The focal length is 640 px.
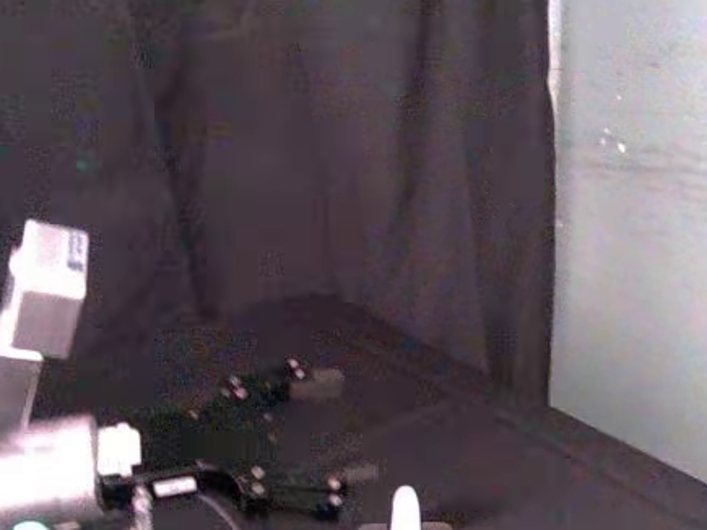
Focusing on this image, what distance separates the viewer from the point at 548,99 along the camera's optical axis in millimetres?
833

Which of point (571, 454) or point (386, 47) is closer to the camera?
point (571, 454)

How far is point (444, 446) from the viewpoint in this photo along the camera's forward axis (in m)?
0.542

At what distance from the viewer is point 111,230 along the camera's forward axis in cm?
75.1

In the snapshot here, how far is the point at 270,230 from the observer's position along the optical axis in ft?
2.788

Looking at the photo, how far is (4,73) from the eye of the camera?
0.657m

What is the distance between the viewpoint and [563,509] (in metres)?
0.455

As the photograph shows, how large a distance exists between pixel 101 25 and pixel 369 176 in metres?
0.361

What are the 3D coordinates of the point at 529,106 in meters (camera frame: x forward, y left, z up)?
(0.830, -0.226, 0.203)

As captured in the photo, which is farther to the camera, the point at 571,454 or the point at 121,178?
the point at 121,178

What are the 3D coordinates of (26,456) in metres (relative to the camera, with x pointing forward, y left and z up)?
(0.323, 0.168, -0.098)

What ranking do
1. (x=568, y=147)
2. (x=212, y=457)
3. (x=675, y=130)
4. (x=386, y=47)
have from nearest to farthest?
1. (x=212, y=457)
2. (x=675, y=130)
3. (x=386, y=47)
4. (x=568, y=147)

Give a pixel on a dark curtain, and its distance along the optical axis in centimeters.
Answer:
(298, 125), 81.5 centimeters

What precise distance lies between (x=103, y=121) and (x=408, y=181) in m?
0.386

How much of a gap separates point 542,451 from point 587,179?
0.447 metres

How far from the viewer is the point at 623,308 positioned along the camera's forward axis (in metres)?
0.844

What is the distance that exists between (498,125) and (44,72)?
537 mm

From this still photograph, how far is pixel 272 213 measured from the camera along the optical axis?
2.765ft
